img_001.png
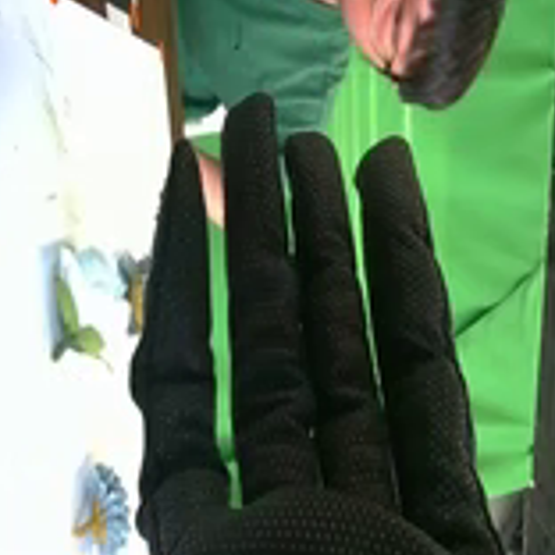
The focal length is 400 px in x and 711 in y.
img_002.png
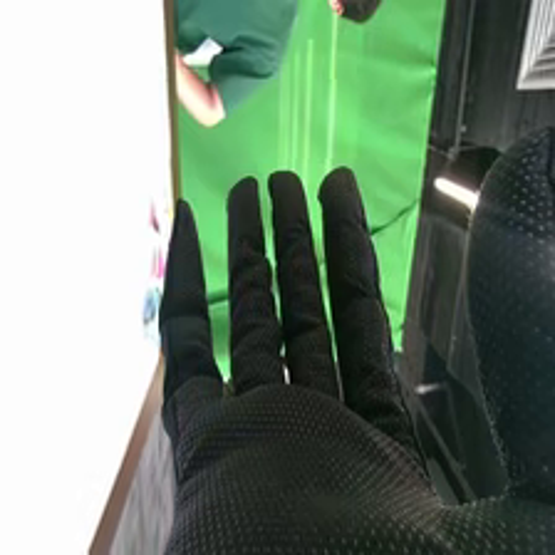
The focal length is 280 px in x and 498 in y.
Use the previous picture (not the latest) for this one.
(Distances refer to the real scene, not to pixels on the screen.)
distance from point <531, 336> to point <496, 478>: 32.7 centimeters.
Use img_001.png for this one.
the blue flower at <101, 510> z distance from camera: 24.7 centimeters.
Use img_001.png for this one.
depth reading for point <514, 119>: 126.9 centimeters.
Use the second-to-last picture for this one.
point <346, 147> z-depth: 131.7 centimeters.
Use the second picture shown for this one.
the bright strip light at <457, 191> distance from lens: 192.6 centimeters.
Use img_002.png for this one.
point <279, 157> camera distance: 133.2 centimeters.
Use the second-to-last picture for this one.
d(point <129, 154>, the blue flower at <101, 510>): 16.8 centimeters.
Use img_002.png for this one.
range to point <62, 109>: 19.6 centimeters.
